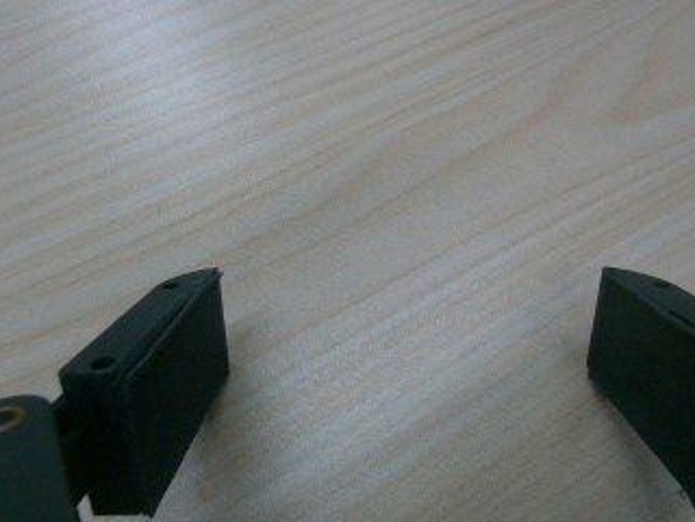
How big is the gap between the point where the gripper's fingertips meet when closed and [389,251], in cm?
1.2

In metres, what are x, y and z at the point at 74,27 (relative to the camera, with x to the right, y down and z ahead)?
(-0.092, -0.079, 0.163)

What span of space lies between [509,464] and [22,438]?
80 mm

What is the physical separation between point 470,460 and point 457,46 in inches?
4.99

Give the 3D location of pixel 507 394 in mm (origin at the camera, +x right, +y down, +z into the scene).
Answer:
(34, 28, 98)

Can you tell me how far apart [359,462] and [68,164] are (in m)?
0.11

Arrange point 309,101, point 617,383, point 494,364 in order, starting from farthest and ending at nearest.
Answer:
point 309,101 > point 494,364 > point 617,383

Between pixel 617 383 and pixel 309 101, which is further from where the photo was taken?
pixel 309 101

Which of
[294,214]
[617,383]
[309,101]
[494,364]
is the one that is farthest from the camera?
[309,101]

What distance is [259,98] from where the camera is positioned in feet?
0.47

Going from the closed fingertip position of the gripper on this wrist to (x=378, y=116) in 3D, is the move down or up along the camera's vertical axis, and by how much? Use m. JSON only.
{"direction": "up", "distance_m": 0.050}

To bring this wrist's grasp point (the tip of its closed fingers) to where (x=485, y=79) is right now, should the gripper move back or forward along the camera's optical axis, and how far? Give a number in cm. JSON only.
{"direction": "forward", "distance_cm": 3.3}

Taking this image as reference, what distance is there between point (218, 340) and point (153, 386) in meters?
0.02

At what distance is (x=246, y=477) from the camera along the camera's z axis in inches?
3.64

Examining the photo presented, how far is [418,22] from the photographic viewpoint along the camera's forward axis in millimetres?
160

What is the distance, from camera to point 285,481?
0.302 feet

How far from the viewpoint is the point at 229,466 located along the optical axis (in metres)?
0.09

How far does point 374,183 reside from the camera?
0.13m

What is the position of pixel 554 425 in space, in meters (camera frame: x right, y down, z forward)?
(0.043, 0.034, 0.095)

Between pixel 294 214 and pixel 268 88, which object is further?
pixel 268 88

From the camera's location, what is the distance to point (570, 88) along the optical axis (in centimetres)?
14.3

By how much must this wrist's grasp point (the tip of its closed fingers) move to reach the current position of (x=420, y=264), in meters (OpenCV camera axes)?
(0.002, -0.007, 0.001)

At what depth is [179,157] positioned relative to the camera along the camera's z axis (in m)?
0.13

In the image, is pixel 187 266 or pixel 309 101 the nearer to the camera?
pixel 187 266

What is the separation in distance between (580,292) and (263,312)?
0.07 metres

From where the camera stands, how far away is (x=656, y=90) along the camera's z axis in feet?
0.46

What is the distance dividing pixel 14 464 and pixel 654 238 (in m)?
0.13
